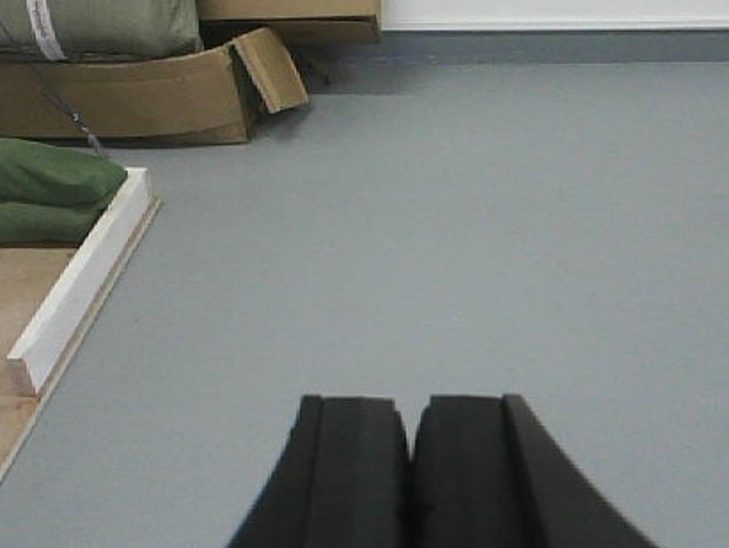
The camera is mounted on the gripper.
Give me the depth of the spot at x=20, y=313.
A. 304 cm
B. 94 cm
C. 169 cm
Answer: C
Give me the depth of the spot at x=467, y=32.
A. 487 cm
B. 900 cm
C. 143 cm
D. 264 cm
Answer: D
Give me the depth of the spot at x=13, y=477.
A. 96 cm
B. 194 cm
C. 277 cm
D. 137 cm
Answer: D
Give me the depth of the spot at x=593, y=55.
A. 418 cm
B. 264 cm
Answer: B
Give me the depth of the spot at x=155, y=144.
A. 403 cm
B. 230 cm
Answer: B
